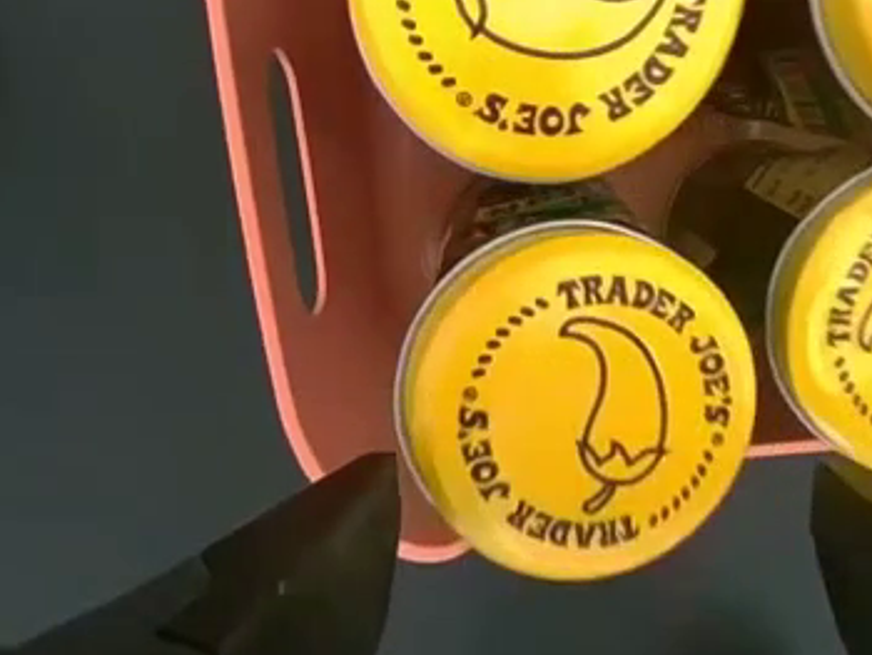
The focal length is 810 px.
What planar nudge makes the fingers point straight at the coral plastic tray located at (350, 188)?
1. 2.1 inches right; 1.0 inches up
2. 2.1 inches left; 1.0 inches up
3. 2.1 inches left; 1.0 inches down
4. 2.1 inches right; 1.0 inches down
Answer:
2
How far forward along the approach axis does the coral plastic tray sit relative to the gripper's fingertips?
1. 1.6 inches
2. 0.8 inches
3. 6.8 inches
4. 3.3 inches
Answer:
4
